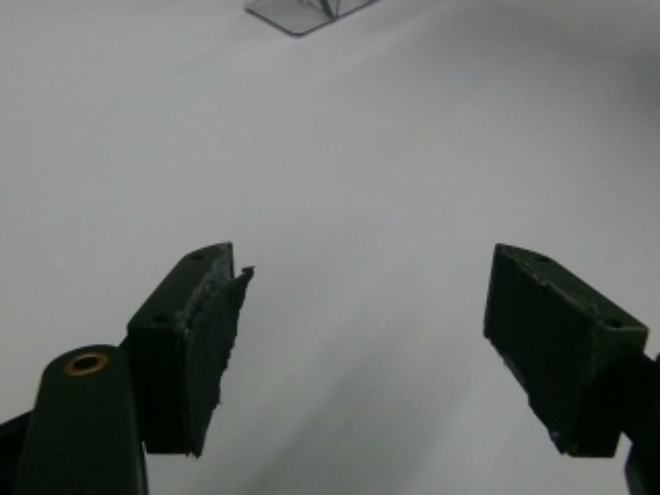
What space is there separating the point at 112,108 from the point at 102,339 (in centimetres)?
14.8

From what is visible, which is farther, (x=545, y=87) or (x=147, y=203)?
(x=545, y=87)

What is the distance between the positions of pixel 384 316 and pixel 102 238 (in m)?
0.132

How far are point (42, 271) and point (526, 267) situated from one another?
19.2cm

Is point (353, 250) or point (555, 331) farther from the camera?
point (353, 250)

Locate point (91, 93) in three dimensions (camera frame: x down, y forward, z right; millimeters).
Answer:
(-92, 262, -142)

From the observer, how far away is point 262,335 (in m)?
0.180

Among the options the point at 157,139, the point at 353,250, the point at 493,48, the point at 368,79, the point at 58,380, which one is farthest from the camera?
the point at 493,48

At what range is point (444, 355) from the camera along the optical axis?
182 millimetres

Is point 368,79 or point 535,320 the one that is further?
point 368,79

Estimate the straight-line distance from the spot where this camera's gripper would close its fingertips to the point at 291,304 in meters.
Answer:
0.083

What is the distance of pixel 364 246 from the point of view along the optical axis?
0.694 ft

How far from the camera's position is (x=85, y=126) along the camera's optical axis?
24.5 centimetres

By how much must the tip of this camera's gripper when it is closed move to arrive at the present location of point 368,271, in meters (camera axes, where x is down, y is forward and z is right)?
(0.004, 0.091, 0.009)

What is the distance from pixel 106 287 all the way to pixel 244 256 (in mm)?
59

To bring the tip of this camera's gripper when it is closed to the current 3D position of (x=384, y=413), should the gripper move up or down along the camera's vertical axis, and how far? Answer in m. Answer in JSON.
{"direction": "down", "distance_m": 0.055}

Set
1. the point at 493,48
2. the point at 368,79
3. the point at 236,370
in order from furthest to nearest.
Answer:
1. the point at 493,48
2. the point at 368,79
3. the point at 236,370

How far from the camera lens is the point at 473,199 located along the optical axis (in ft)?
0.774

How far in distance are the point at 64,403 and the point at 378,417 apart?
0.126 meters

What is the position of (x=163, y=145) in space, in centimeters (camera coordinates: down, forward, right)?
(-5.6, 24.1, -9.0)

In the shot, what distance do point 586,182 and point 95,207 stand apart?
10.21 inches

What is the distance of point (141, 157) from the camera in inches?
9.21

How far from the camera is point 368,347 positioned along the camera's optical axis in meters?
0.181

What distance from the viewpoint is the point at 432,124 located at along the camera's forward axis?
269mm

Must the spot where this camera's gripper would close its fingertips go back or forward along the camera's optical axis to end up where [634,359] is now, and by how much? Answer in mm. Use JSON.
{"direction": "back", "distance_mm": 44}

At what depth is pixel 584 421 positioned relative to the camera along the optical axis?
0.235 feet

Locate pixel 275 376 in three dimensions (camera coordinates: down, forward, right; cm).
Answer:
(4.9, 17.1, -2.1)
